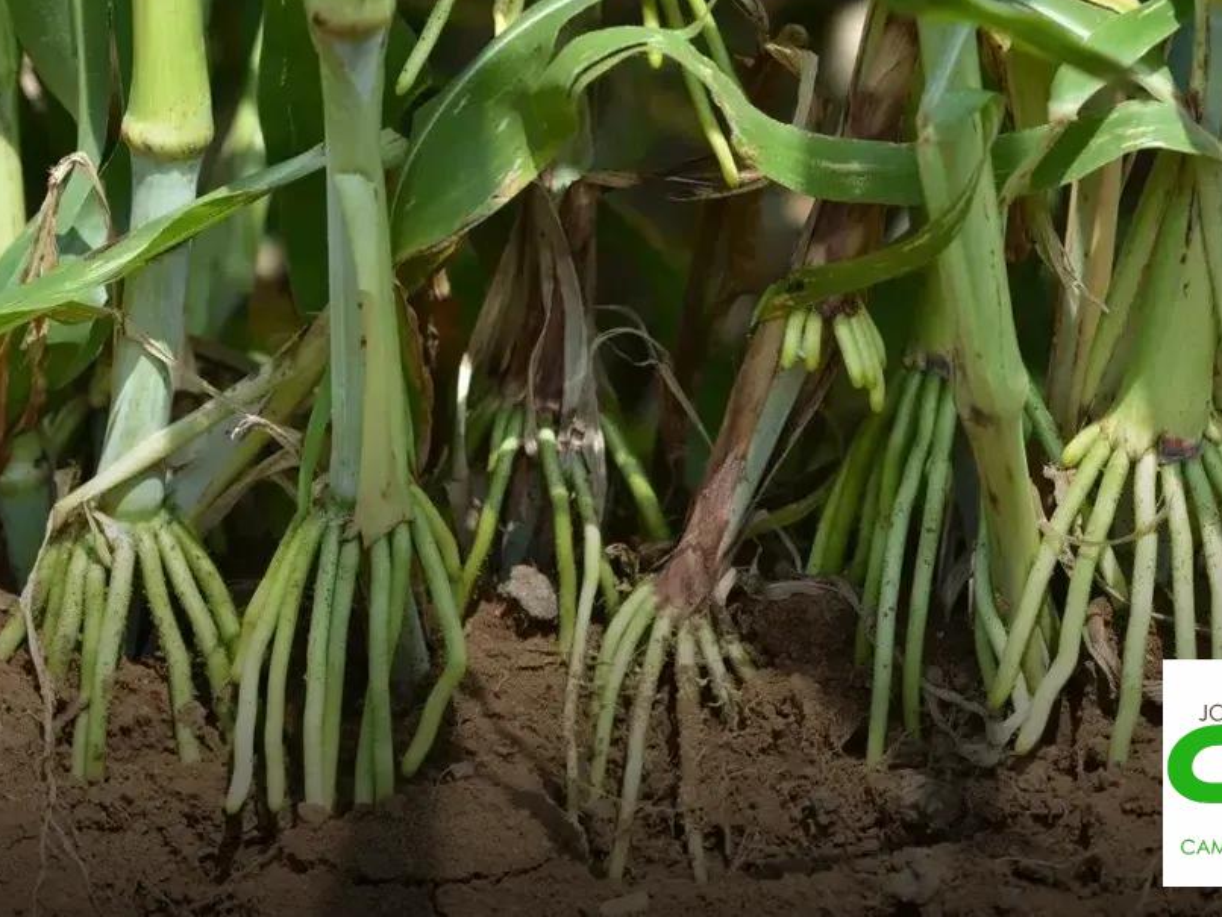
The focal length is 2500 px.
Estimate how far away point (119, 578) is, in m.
1.204
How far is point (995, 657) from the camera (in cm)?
119.8
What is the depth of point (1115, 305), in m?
1.227
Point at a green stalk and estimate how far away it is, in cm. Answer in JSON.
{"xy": [980, 294], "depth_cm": 109.3}
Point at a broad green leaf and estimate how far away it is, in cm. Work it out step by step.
Location: (764, 141)
Edge pixels: (407, 178), (1219, 147)
Size in pixels = √((1219 - 407)² + (178 - 147)²) = 813 px
Real size ≈ 37.1 cm
Depth = focal length × real size / size in pixels = 2500 × 37.1 / 813 = 114.1 cm
